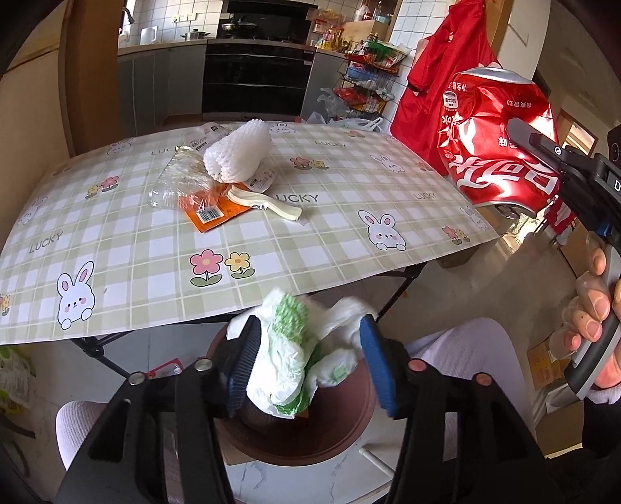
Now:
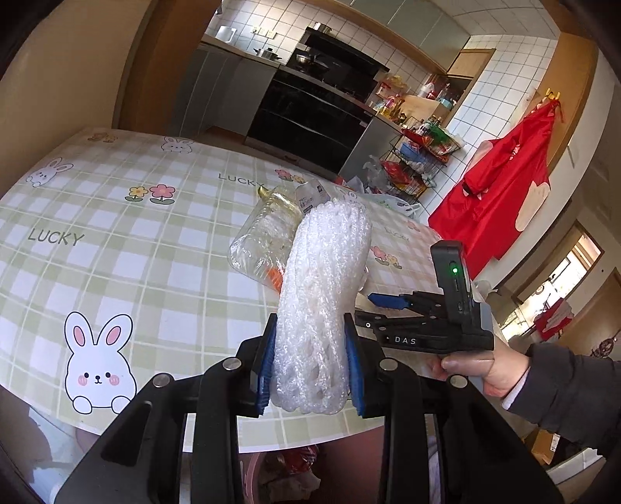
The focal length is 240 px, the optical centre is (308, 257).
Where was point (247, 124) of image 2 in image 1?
[198, 103]
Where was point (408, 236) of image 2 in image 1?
[345, 142]
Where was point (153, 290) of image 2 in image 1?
[104, 241]
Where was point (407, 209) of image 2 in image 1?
[370, 125]
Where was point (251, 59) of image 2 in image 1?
[178, 46]
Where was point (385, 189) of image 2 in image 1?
[346, 114]
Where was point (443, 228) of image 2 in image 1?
[405, 133]
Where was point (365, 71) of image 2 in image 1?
[295, 15]
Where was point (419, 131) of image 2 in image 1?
[361, 51]
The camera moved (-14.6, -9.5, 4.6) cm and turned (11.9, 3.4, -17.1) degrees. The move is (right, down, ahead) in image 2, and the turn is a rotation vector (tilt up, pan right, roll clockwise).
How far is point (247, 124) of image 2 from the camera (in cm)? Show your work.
Match in image 1: (198, 103)
Lens distortion: too large to triangulate
Depth ≈ 180.1 cm
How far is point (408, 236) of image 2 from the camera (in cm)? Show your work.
Match in image 1: (345, 142)
Lens distortion: too large to triangulate
Depth ≈ 65.0 cm
